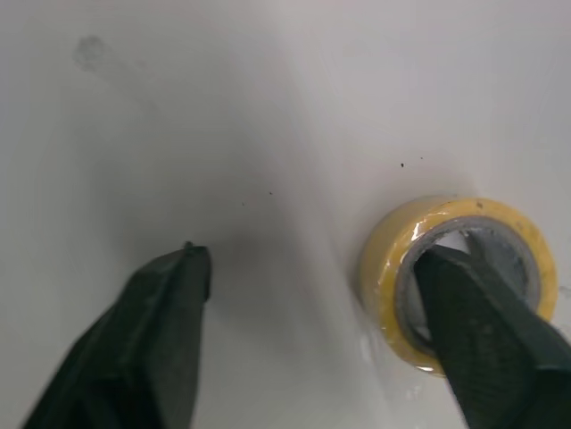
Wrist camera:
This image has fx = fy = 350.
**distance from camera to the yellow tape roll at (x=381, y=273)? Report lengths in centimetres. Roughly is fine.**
The yellow tape roll at (x=381, y=273) sits about 9 centimetres away.

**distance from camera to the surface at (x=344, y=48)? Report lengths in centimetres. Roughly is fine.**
The surface at (x=344, y=48) sits about 9 centimetres away.

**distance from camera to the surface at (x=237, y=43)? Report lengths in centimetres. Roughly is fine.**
The surface at (x=237, y=43) sits about 9 centimetres away.

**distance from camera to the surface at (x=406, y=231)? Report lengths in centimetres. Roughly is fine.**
The surface at (x=406, y=231) sits about 9 centimetres away.

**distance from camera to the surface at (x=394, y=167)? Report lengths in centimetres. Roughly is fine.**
The surface at (x=394, y=167) sits about 10 centimetres away.

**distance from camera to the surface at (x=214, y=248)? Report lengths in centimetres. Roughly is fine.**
The surface at (x=214, y=248) sits about 10 centimetres away.

